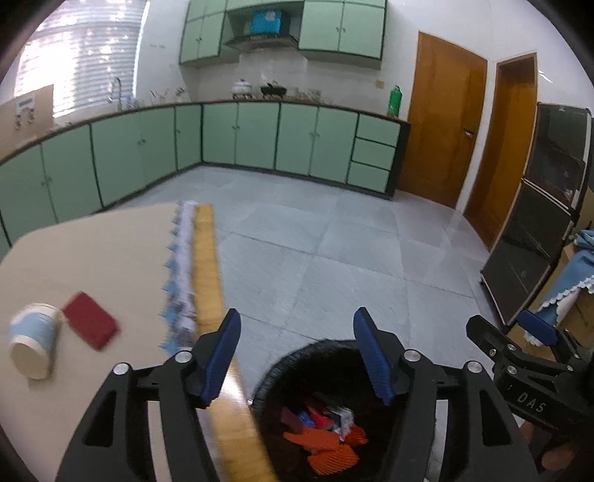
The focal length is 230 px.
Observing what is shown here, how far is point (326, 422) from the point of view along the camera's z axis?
438mm

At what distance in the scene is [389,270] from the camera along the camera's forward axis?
112.0cm

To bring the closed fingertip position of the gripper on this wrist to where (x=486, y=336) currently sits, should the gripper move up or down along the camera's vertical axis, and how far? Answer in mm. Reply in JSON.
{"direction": "down", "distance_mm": 21}

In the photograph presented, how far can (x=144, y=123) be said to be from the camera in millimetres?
1349

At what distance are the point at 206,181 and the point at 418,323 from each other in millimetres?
1986

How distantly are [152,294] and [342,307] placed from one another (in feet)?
2.556

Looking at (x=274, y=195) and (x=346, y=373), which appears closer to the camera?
(x=346, y=373)

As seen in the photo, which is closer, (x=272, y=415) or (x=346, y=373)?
(x=272, y=415)

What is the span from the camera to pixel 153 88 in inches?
63.33

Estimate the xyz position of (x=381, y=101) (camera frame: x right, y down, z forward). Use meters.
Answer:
(0.873, -1.593, 1.900)

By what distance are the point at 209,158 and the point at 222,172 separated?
0.345 meters

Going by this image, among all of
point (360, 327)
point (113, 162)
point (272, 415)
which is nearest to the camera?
point (360, 327)

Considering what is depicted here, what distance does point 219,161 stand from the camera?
7.411ft

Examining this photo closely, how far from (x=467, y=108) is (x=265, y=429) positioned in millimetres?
2983

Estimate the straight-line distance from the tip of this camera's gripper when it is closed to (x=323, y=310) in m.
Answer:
0.768

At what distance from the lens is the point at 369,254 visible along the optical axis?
3.988ft

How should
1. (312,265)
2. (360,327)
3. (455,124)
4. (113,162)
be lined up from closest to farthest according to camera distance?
(360,327), (312,265), (113,162), (455,124)

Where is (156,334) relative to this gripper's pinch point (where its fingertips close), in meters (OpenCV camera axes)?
(-0.130, 0.041, 0.039)

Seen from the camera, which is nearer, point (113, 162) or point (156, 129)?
point (113, 162)

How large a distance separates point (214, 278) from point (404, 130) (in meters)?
1.979

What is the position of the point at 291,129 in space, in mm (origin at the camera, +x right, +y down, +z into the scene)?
(-66, -1130, 1880)

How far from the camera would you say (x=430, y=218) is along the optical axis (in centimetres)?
180.9

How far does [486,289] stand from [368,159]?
1.429 m

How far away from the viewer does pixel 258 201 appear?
5.332 feet

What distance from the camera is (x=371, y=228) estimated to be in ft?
4.818

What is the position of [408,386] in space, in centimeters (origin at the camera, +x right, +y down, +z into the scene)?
(3.8, 4.6, 6.1)

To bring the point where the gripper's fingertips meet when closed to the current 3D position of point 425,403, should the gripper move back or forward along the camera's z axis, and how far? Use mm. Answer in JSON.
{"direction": "back", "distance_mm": 81}
